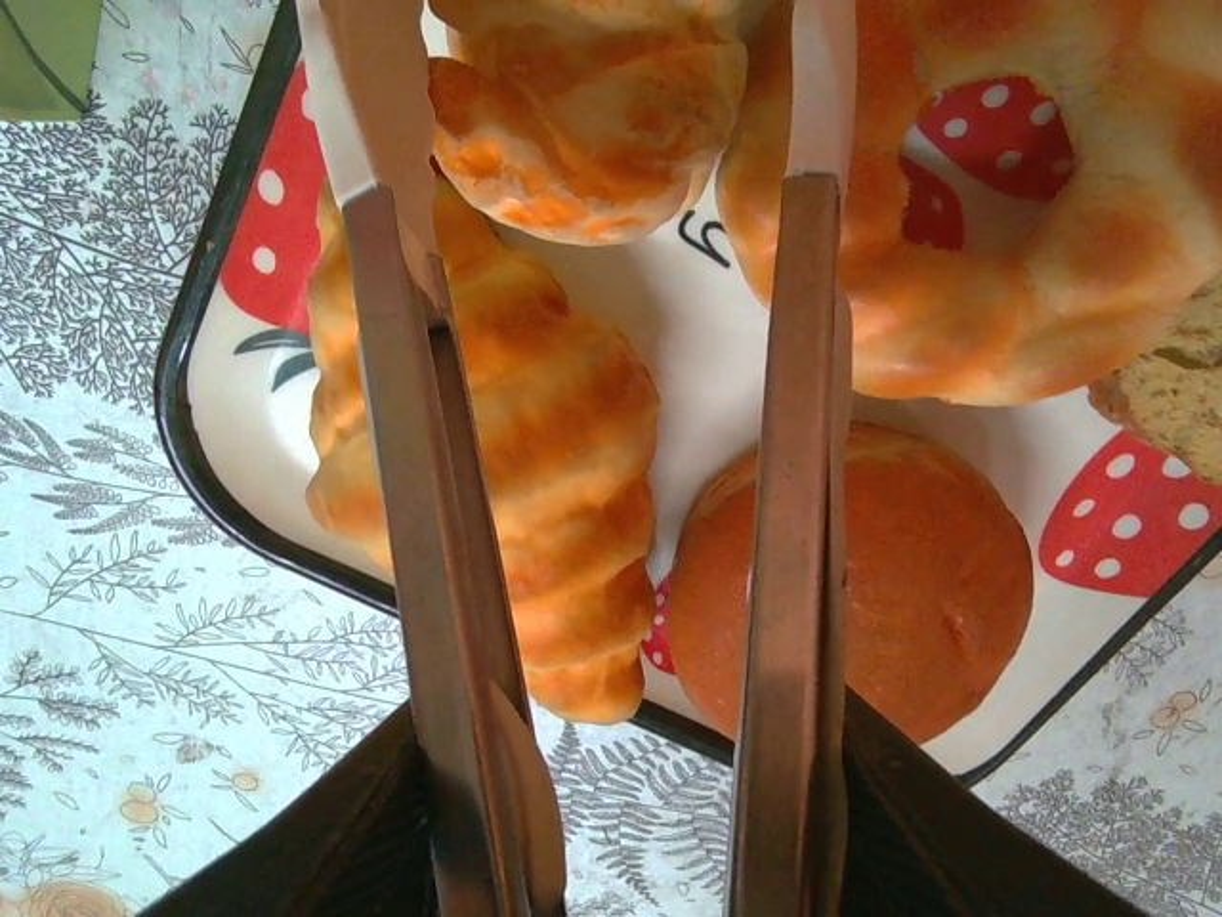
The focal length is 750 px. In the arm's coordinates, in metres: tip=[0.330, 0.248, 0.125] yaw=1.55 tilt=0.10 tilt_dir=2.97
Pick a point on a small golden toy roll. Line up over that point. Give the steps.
Small golden toy roll: pixel (583, 115)
Where the gripper would land: (619, 493)
Offset right in the picture ≈ -0.006 m
Offset up in the picture ≈ 0.075 m
Picture right, in the arm's axes = (cos(yaw), sin(yaw)) = (cos(1.55), sin(1.55)) = (0.021, 1.000)
Picture up, in the arm's axes = (-sin(yaw), cos(yaw)) = (-1.000, 0.021)
Move = offset right × picture right + offset up × picture up = -0.006 × (0.021, 1.000) + 0.075 × (-1.000, 0.021) = (-0.075, -0.004) m
Target = tip + move = (0.330, 0.248) + (-0.075, -0.004) = (0.255, 0.244) m
Distance to move = √((-0.075)² + (-0.004)²) = 0.075 m
Lined up already (within 0.02 m)? 0.075 ≥ 0.02, so no
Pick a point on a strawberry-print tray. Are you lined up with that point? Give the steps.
Strawberry-print tray: pixel (230, 383)
Where the gripper would land: (619, 493)
Offset right in the picture ≈ -0.097 m
Offset up in the picture ≈ 0.018 m
Picture right, in the arm's axes = (cos(yaw), sin(yaw)) = (cos(1.55), sin(1.55)) = (0.021, 1.000)
Picture up, in the arm's axes = (-sin(yaw), cos(yaw)) = (-1.000, 0.021)
Move = offset right × picture right + offset up × picture up = -0.097 × (0.021, 1.000) + 0.018 × (-1.000, 0.021) = (-0.020, -0.097) m
Target = tip + move = (0.330, 0.248) + (-0.020, -0.097) = (0.310, 0.151) m
Distance to move = √((-0.020)² + (-0.097)²) = 0.099 m
Lined up (within 0.02 m)? 0.099 ≥ 0.02, so no
